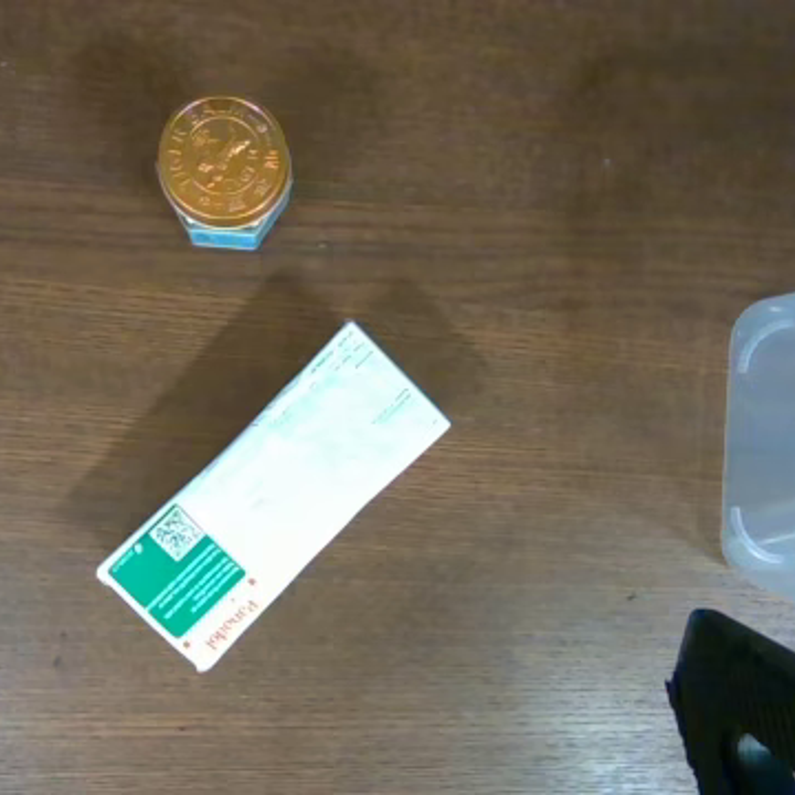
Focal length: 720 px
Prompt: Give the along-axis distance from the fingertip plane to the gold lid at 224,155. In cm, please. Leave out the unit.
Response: 15.7

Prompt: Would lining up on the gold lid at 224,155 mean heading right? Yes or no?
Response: No.

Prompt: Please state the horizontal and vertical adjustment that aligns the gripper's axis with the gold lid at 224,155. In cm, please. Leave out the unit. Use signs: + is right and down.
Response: [-3.4, -4.3]

